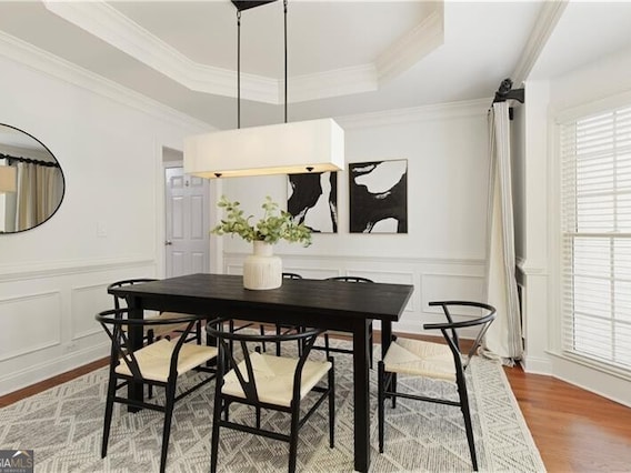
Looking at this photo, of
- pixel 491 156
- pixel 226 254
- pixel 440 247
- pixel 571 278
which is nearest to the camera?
pixel 571 278

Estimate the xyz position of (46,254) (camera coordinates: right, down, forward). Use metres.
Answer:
(-2.15, 0.15, 2.85)

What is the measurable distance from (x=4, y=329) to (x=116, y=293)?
3.47 ft

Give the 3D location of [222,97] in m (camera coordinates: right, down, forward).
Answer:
(-0.95, -1.43, 3.65)

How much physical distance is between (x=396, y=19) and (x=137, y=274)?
132 inches

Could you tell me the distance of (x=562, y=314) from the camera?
2.81 metres

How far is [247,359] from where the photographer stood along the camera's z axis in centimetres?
159

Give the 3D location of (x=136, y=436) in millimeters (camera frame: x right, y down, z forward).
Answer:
(-1029, 1152, 2047)

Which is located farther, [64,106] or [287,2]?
[64,106]

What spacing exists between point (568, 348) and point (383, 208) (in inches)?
86.8

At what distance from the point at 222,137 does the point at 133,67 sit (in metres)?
1.27

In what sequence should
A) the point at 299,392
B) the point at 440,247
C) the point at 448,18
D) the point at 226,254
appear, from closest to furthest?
the point at 299,392 → the point at 448,18 → the point at 440,247 → the point at 226,254

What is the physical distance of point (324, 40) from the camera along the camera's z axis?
296cm

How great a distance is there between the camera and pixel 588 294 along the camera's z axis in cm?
264

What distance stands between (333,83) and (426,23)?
44.8 inches

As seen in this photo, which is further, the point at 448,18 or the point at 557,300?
the point at 557,300

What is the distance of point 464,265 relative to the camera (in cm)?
388

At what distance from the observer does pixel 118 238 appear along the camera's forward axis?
3.50 metres

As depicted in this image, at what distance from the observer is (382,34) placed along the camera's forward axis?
287cm

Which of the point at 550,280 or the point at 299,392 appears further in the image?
the point at 550,280

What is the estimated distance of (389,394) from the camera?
197 cm

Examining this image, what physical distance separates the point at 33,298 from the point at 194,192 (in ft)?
9.53

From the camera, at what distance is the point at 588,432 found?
2.06 meters
